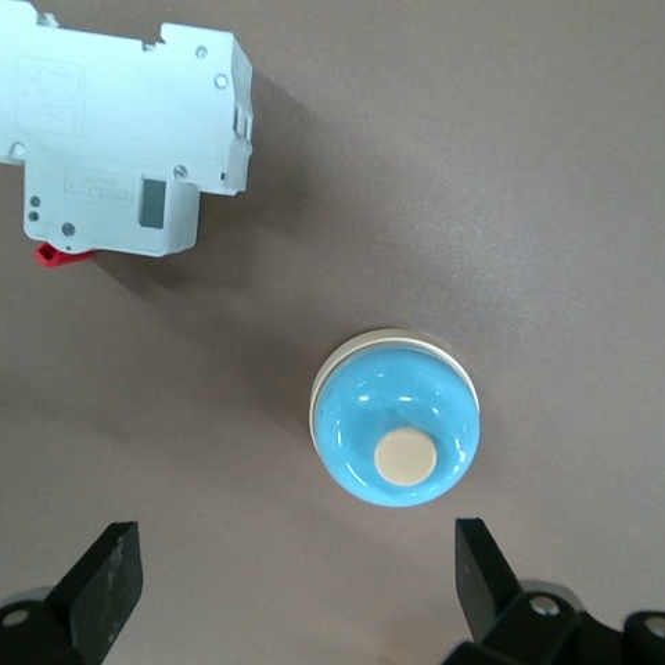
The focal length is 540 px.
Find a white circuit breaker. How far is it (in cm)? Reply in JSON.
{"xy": [122, 128], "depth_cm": 15.4}
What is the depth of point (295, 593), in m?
0.229
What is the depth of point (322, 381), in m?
0.196
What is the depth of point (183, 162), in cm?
15.7
